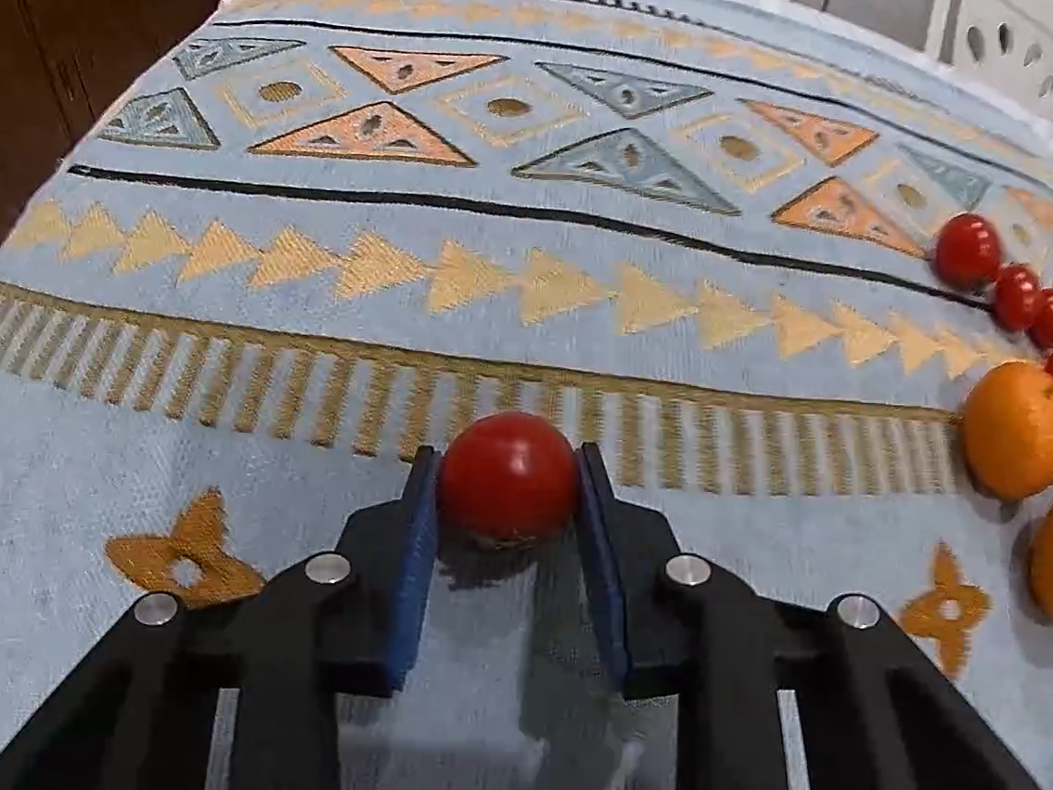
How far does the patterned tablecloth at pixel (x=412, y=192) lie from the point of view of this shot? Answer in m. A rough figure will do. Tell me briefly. Looks like 0.19 metres.
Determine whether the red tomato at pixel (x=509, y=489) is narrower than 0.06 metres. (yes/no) Yes
